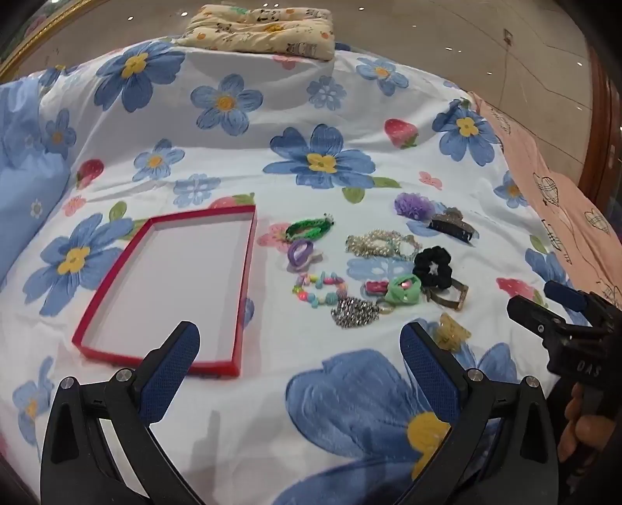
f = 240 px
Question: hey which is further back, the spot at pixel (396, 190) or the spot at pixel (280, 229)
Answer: the spot at pixel (396, 190)

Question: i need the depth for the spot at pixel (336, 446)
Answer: 134mm

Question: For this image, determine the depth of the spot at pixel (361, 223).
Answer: 395mm

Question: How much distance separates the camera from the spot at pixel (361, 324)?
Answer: 240mm

